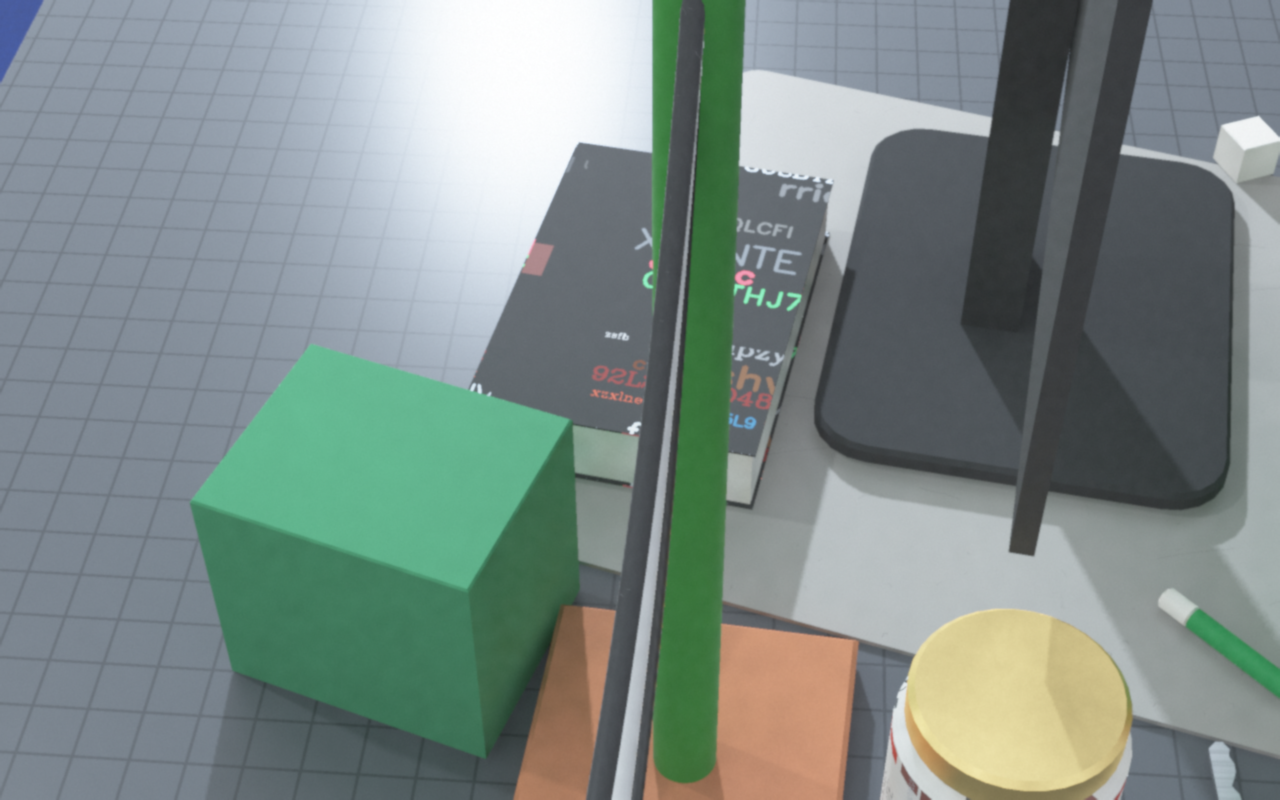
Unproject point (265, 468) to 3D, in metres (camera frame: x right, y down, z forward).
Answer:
(-0.129, 0.024, 0.672)

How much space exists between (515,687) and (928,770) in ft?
0.606

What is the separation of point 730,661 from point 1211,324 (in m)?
0.282

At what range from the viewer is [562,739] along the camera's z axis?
0.690m

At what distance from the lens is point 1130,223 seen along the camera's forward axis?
2.924 ft

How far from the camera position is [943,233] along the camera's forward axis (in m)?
0.887

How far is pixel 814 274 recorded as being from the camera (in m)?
0.881

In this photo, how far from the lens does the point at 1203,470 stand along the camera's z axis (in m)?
0.783

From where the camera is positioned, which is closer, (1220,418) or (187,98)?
(1220,418)

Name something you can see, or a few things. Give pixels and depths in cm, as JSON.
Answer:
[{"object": "monitor", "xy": [970, 339], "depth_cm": 83.8}, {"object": "block", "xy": [1247, 149], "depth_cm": 91.3}]

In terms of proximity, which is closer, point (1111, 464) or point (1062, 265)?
point (1062, 265)

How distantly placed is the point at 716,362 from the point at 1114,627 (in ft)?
0.909

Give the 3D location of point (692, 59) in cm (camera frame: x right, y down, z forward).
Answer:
(1.2, -7.9, 45.3)

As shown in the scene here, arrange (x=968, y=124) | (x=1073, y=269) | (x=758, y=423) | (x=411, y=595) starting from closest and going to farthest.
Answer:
(x=1073, y=269), (x=411, y=595), (x=758, y=423), (x=968, y=124)

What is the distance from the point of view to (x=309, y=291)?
2.886 ft

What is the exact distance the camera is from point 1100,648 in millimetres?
593

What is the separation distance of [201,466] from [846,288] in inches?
11.37

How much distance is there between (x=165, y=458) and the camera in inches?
31.79
